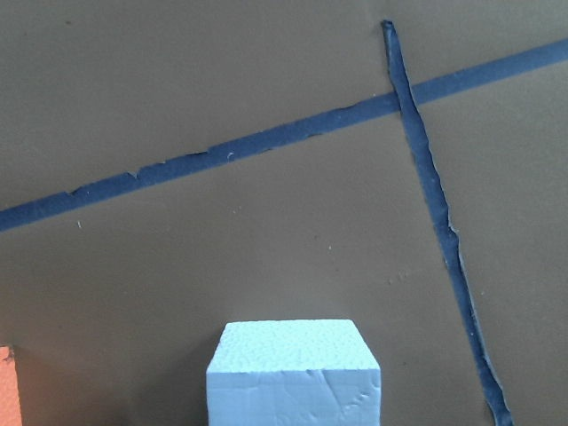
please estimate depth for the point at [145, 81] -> Roughly 19.5 cm.
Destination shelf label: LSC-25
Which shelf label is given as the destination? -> The destination shelf label is LSC-25.
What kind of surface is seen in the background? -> A flat, brownish-grey surface
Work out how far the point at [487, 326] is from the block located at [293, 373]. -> Roughly 11.3 cm.
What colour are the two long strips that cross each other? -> Dark blue
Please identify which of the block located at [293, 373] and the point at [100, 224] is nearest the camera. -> The block located at [293, 373].
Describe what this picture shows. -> Two dark blue strips cross on a flat brownish-grey surface, with a light blue block at the bottom and part of an orange-red object at the lower left edge.
